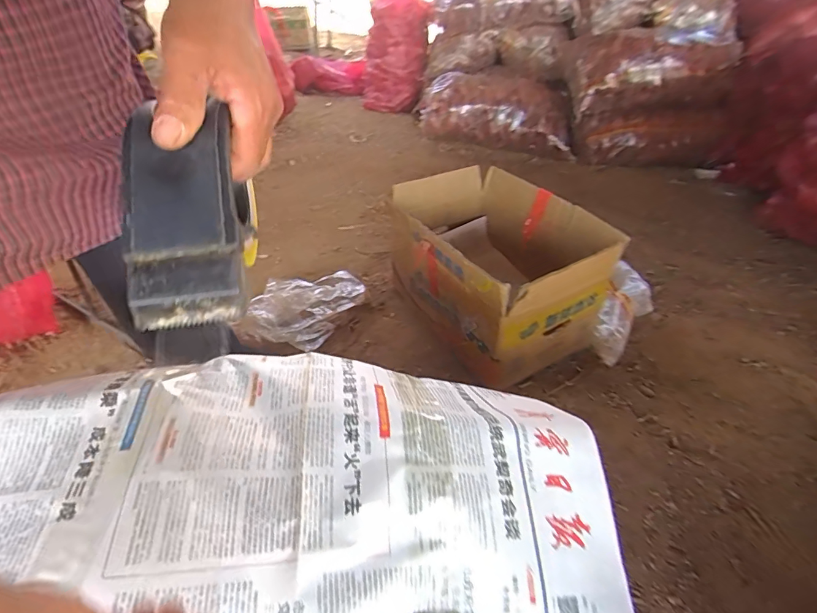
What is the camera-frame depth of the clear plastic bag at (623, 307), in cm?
103.1
